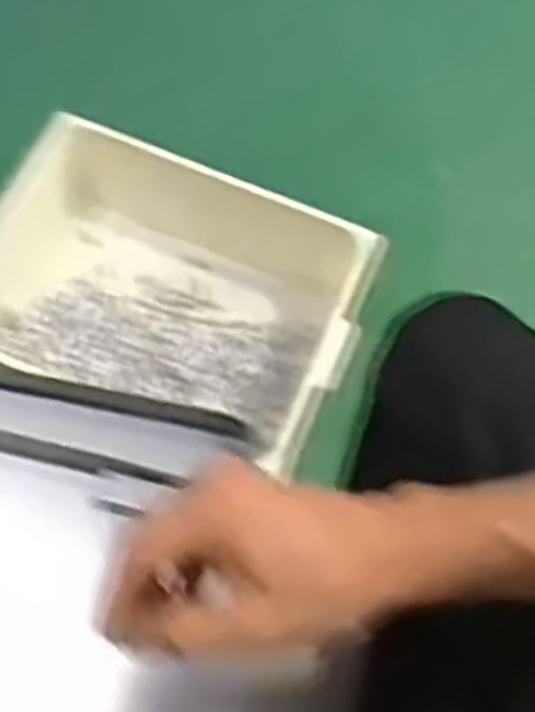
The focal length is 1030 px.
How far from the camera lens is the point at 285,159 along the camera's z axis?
1.78 meters

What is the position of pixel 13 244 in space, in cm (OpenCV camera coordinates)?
(-26.7, -11.8, 106.6)

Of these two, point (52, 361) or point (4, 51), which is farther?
point (4, 51)

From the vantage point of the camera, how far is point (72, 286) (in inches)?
42.82

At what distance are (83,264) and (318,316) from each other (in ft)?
0.86

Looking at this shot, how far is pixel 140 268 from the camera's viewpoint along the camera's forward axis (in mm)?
1105

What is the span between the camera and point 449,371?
54.5 centimetres

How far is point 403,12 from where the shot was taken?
1628 millimetres

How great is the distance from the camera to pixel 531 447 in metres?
0.53

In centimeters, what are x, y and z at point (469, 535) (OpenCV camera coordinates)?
(8.1, 7.2, 43.4)

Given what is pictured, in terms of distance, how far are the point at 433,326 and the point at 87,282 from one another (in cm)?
61.0

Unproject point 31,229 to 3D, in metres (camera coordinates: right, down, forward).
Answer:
(-0.253, -0.135, 1.081)

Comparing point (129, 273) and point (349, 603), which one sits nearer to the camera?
point (349, 603)

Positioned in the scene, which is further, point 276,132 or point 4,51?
point 276,132

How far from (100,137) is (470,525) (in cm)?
73.8

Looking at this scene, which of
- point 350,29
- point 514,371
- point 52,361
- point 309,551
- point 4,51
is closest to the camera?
point 309,551

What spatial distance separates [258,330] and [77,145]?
10.77 inches

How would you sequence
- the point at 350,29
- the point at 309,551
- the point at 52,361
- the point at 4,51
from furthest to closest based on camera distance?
the point at 350,29 → the point at 4,51 → the point at 52,361 → the point at 309,551

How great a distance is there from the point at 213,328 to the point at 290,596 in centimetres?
66.3

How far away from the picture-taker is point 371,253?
1.00 meters

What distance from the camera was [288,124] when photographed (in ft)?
5.88

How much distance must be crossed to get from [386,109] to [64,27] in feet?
1.84

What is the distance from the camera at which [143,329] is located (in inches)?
41.70
